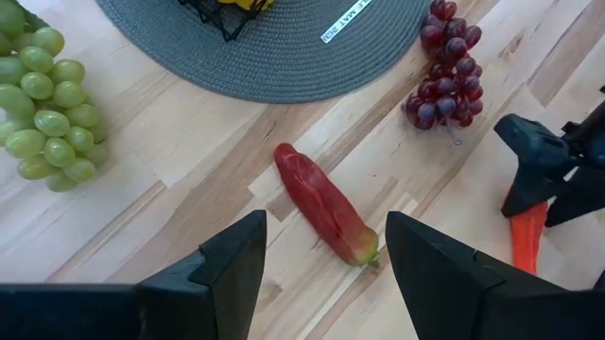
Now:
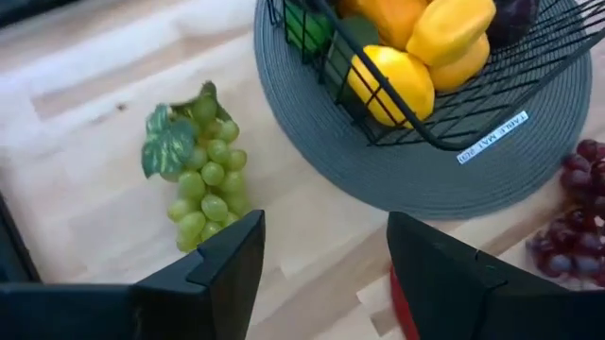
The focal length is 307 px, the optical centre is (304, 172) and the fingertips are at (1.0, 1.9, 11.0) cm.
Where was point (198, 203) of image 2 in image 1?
[30, 121]
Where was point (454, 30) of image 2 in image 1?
out of view
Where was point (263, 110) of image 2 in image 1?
[100, 24]
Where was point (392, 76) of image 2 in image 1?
out of view
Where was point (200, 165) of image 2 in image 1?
[16, 77]
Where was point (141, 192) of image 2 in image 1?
out of view
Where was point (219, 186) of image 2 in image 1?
[51, 98]
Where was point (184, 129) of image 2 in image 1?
out of view
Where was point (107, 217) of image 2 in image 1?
out of view
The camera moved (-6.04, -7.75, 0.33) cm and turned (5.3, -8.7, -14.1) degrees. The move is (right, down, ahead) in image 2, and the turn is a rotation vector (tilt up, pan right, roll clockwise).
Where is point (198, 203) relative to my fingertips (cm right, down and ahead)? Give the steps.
In image 1: (30, 121)
Lens distortion: small
Without the rotation = (30, 121) rotated by (-5.3, 8.7, 14.1) degrees = (122, 102)
Disparity in y = 102 − 203 = -101 px
Pixels from centre = 102 − 172 = -70 px
Depth = (focal length × move down − pixels from centre × move ahead) / disparity = (307 × (-7.75) − (-70) × 0.33) / (-101) = (-2379.25 − (-23.1)) / (-101) = -2356.15 / (-101) = 23.3 cm
Right of the camera = (x − centre x) × depth / focal length = (198 − 304) × 23.3 / 307 = -8.0 cm
Down from the camera = (y − centre y) × depth / focal length = (203 − 172) × 23.3 / 307 = 2.4 cm
From the fingertips = (right, down, depth) − fingertips = (-8.0, 2.4, 23.3) − (1.0, 1.9, 11.0) = (-9.0, 0.5, 12.3) cm
Between the fingers? no
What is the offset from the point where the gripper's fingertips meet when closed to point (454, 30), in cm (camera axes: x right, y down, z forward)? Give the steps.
In image 1: out of view, so can't triangulate
Depth ≈ 23.2 cm
Right of the camera ≈ 11.4 cm
Down from the camera ≈ -10.9 cm
From the fingertips = (right, down, depth) − fingertips = (11.4, -10.9, 23.2) − (1.0, 1.9, 11.0) = (10.4, -12.8, 12.2) cm
Between the fingers? no
